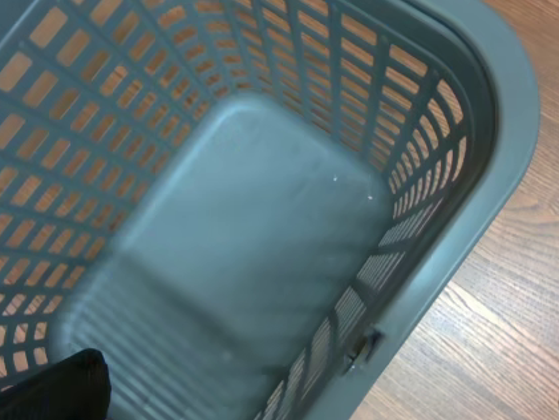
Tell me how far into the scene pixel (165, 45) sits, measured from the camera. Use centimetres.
36.4

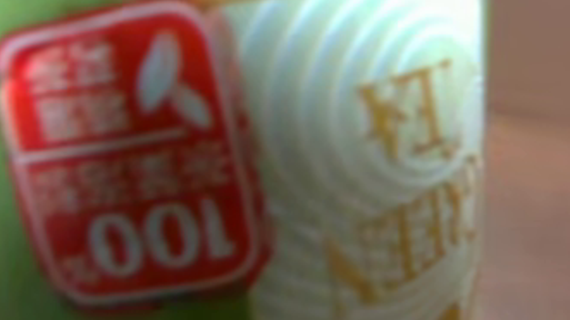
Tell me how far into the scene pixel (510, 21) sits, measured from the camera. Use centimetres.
39.4

